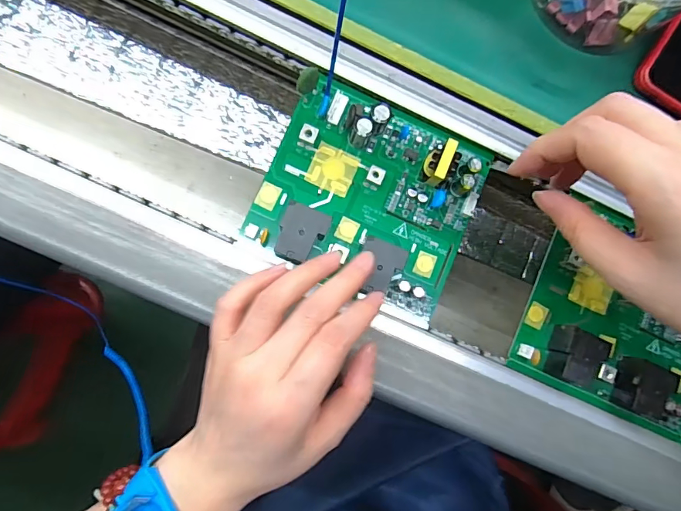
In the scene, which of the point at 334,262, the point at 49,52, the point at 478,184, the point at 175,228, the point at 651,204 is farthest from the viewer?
the point at 49,52

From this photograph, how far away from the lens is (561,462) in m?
0.265

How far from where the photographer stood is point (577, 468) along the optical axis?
0.875ft

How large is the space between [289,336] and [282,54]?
0.184m

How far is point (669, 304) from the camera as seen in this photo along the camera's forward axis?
6.58 inches

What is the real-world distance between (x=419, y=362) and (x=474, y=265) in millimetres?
158

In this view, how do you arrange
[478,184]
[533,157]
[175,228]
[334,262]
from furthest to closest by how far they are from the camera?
[478,184]
[175,228]
[334,262]
[533,157]

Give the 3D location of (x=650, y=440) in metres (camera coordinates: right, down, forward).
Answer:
(0.199, 0.118, 0.276)

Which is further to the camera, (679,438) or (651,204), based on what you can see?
(679,438)

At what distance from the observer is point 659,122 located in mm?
172

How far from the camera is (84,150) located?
1.138 feet

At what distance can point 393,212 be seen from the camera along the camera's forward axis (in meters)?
0.275

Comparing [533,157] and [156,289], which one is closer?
[533,157]

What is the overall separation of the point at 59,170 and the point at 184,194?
0.111 m

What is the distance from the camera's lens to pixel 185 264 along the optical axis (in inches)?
9.62

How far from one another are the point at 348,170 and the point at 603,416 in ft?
0.742

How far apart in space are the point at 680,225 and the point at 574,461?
7.07 inches

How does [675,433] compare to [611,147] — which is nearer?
[611,147]

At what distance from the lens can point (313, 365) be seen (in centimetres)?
19.4

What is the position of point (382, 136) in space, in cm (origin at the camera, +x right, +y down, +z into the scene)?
(2.7, -7.7, 27.7)

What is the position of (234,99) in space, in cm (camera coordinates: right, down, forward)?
(-8.9, -13.1, 36.2)

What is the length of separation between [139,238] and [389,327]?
0.153m

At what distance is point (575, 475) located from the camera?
26.7 centimetres
